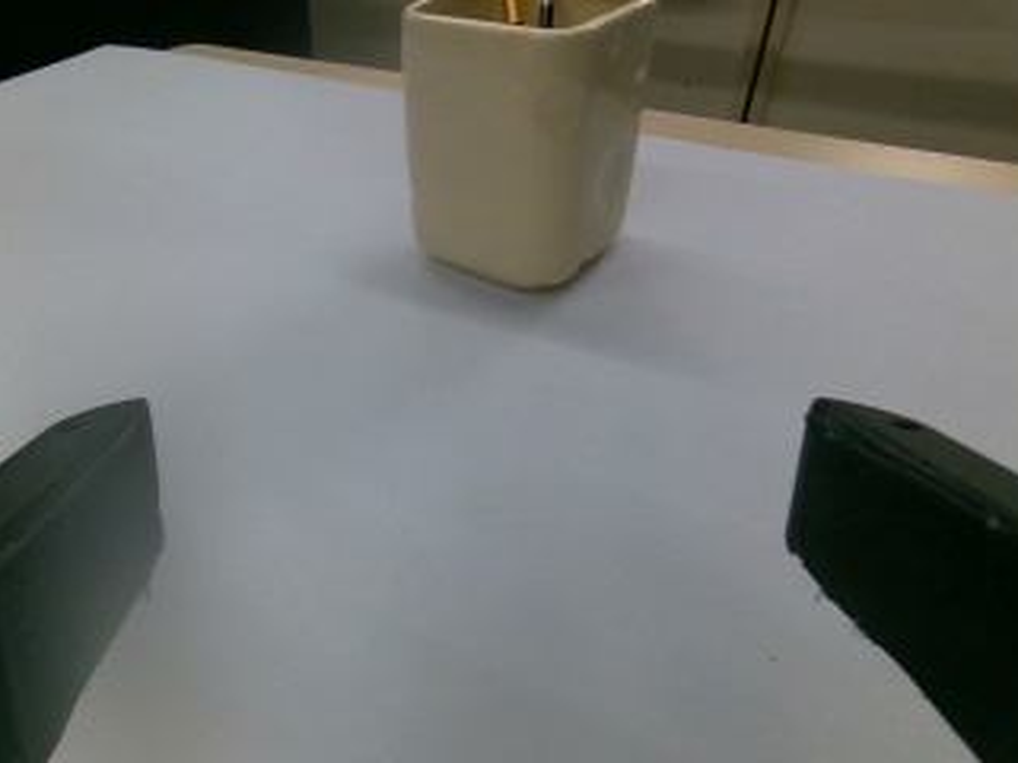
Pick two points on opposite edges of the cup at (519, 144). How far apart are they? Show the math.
True size ~ 9.8 cm
Edges: (408, 144), (637, 144)
Size in pixels = 637 - 408 = 229 px
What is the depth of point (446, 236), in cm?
31.2
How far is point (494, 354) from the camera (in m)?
0.278
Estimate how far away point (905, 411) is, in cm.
24.1
